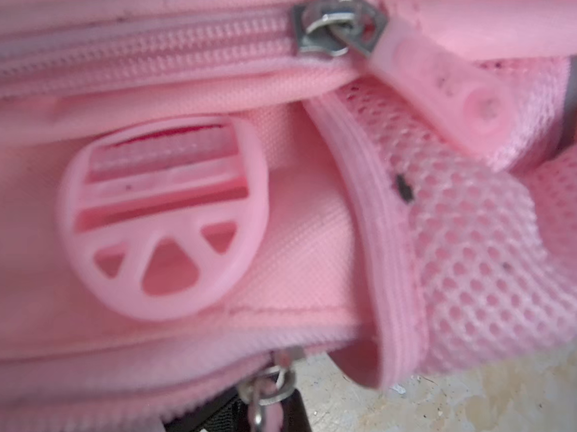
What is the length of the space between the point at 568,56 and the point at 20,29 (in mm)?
119

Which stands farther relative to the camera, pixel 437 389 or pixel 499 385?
pixel 499 385

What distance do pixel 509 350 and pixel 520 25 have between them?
0.065 meters

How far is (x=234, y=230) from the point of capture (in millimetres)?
64

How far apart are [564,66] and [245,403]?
105 mm

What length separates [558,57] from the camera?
84 mm

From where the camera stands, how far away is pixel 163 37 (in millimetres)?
65

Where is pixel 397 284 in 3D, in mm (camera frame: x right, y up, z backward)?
(20, -12, -63)

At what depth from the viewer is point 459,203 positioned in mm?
65

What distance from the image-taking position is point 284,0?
0.067 meters

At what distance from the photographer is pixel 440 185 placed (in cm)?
6.6

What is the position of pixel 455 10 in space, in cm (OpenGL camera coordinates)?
(3.5, 4.1, -7.4)

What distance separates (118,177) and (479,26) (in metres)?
0.081

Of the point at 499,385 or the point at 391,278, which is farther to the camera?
the point at 499,385

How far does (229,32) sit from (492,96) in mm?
53

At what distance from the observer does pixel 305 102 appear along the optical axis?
7.2 centimetres

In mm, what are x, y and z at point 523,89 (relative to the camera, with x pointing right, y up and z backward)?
(52, 26, -79)

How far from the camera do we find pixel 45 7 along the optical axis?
6.2 centimetres

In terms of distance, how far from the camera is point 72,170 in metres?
0.064

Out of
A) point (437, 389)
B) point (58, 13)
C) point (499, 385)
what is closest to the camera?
point (58, 13)

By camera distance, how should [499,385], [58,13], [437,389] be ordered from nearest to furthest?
[58,13] < [437,389] < [499,385]

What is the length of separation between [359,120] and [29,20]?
67 mm

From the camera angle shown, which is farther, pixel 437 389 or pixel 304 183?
pixel 437 389
